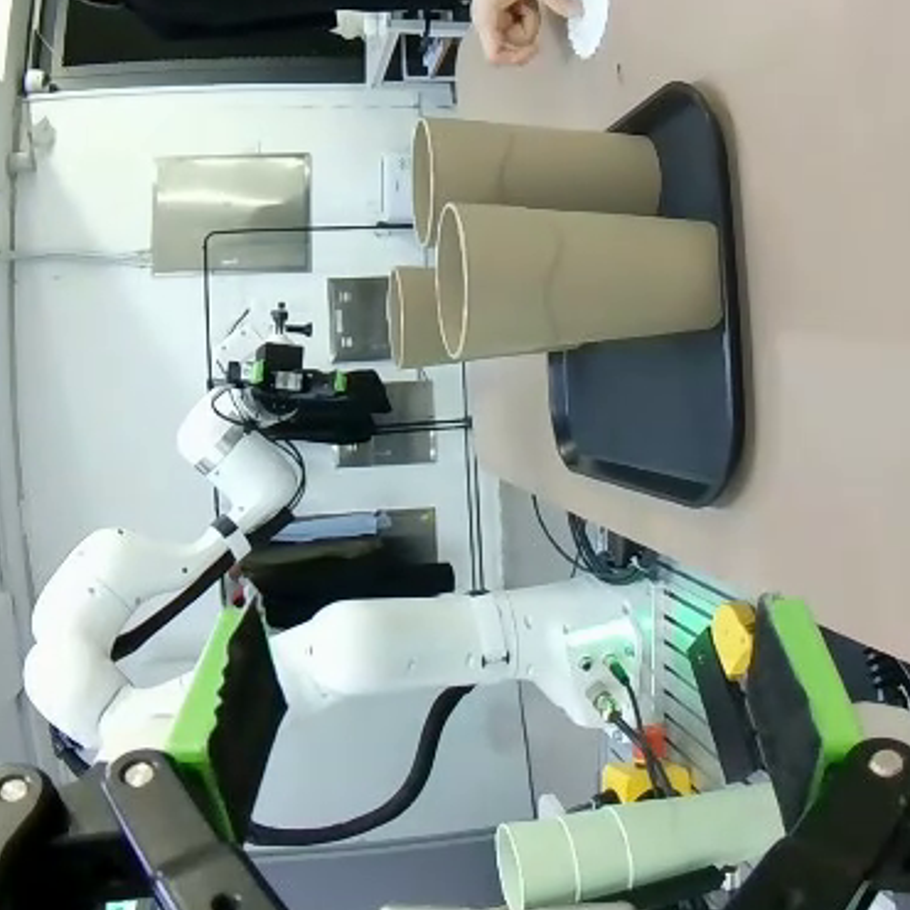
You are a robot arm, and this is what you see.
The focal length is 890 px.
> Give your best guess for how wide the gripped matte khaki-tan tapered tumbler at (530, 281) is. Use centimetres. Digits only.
7.2
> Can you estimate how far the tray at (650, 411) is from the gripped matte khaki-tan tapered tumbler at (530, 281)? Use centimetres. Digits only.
20.1
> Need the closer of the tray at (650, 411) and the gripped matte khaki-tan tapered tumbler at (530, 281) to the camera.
gripped matte khaki-tan tapered tumbler
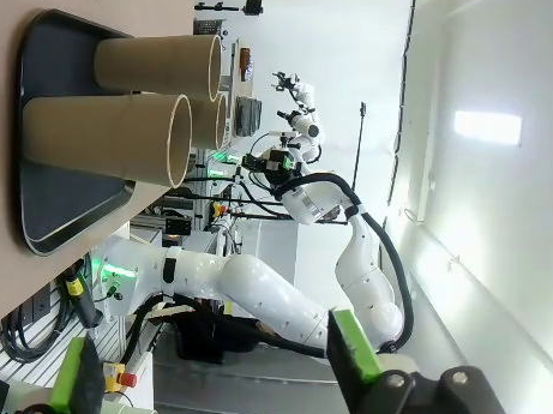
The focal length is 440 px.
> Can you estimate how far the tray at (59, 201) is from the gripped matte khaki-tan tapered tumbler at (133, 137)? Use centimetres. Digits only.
18.1
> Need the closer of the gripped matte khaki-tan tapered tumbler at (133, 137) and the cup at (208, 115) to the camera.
gripped matte khaki-tan tapered tumbler
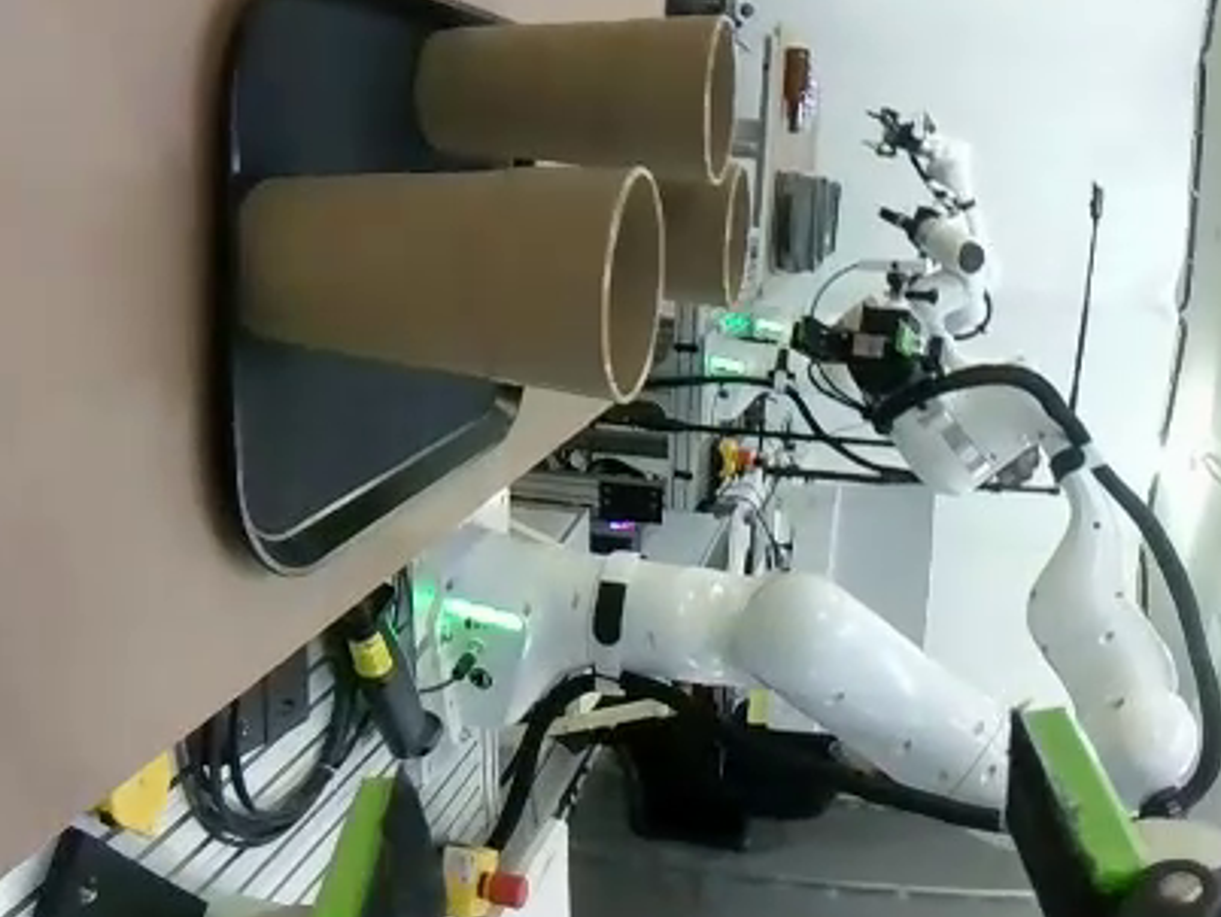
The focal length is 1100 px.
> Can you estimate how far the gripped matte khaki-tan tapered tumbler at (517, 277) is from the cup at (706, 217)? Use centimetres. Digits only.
25.0
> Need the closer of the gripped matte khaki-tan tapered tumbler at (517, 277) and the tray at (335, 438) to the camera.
gripped matte khaki-tan tapered tumbler
